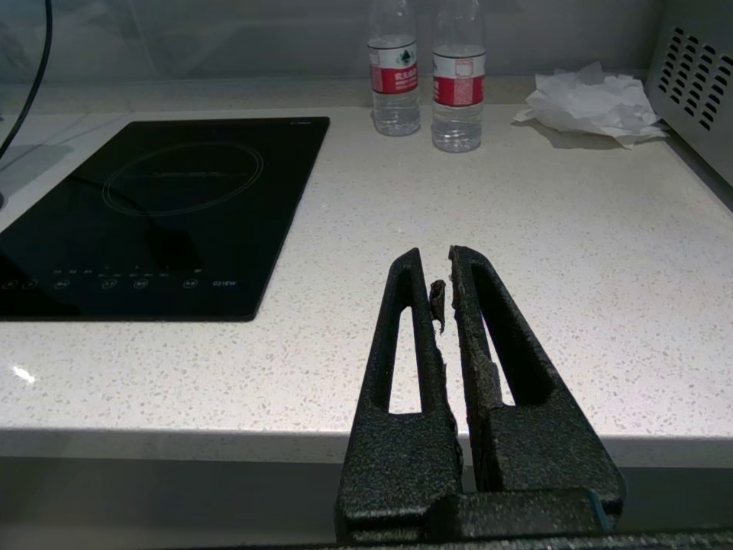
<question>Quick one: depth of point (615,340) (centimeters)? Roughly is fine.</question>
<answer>36</answer>
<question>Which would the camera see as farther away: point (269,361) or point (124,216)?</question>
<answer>point (124,216)</answer>
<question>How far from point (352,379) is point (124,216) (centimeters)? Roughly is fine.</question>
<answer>35</answer>
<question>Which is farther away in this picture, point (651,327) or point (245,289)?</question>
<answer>point (245,289)</answer>
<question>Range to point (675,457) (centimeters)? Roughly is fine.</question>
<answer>31</answer>
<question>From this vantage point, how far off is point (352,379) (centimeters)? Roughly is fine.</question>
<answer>36</answer>
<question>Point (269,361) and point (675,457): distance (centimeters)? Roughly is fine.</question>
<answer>29</answer>
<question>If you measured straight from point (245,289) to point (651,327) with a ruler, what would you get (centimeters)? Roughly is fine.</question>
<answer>34</answer>
